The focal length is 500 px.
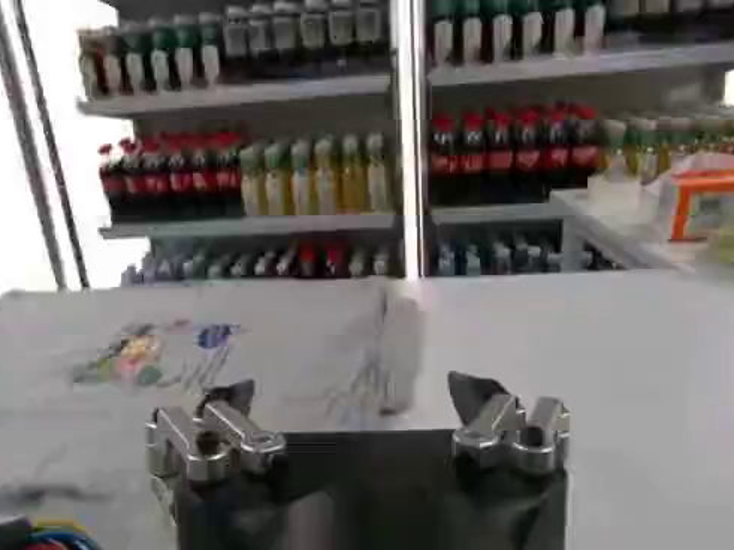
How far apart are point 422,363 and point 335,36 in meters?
1.121

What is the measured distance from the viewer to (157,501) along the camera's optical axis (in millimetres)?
288

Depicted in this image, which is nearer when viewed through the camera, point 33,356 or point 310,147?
point 33,356

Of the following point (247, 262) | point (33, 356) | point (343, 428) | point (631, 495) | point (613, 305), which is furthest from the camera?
point (247, 262)

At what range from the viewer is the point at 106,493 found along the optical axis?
0.295 meters

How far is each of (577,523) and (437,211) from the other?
1044 millimetres

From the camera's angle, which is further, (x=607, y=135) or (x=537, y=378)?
(x=607, y=135)

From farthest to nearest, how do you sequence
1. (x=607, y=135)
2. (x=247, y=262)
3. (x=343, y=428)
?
1. (x=247, y=262)
2. (x=607, y=135)
3. (x=343, y=428)

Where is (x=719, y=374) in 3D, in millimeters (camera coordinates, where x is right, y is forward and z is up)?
(289, 415, -81)

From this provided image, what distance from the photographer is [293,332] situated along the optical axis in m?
0.494

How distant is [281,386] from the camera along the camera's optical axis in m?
0.404

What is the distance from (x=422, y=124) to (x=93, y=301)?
83.6 centimetres

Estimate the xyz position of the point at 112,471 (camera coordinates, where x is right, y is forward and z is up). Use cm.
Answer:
(-16.7, 31.3, -12.9)

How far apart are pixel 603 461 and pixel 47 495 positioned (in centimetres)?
35.3

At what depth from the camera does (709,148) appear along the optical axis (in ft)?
4.162

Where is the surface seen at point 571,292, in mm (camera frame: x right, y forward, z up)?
(233, 576, -20)

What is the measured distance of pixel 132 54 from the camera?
1272 mm

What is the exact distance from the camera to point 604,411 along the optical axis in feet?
1.207

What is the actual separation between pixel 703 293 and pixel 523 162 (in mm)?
764

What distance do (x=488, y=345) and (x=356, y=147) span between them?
94.4 cm

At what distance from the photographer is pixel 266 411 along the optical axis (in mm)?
373

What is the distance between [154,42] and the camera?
128.6 centimetres

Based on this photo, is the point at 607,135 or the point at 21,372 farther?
the point at 607,135
